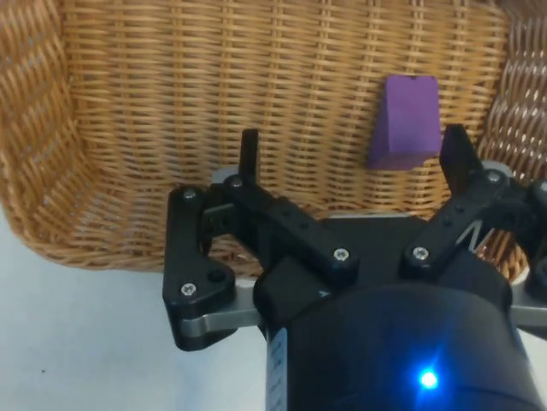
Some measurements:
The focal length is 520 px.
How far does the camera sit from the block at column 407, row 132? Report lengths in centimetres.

I'd say 28.0 centimetres.

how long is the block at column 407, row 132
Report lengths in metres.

That's around 0.055 metres.

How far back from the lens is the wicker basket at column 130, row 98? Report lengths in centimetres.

Maybe 29.5 centimetres.

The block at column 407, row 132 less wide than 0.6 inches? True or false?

False.

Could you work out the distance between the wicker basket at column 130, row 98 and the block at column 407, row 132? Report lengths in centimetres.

Somewhere around 15.5 centimetres.

